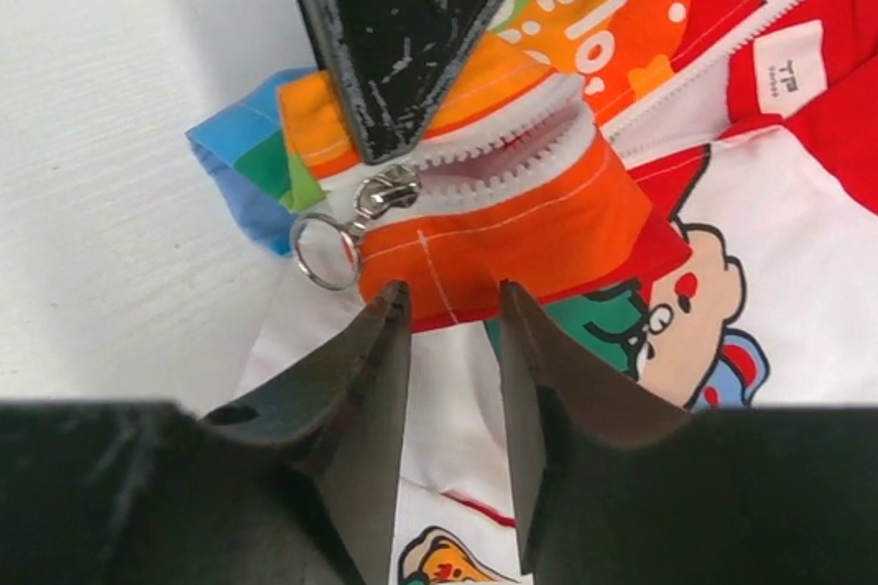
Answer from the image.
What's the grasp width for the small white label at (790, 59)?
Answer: 0.032 meters
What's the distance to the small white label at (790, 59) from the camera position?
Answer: 0.301 meters
